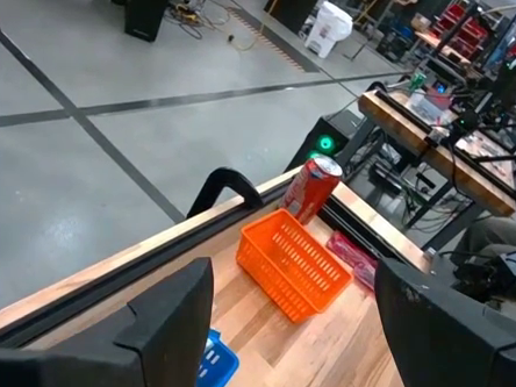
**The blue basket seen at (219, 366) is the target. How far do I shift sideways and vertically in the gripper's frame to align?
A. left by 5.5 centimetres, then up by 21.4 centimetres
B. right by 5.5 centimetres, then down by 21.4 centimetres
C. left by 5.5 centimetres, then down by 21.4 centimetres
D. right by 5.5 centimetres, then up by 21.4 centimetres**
C

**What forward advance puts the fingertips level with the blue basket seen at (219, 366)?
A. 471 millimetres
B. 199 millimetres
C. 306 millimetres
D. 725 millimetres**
B

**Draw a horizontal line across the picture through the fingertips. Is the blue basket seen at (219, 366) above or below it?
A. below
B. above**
A

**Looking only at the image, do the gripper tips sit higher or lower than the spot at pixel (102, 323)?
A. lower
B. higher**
B

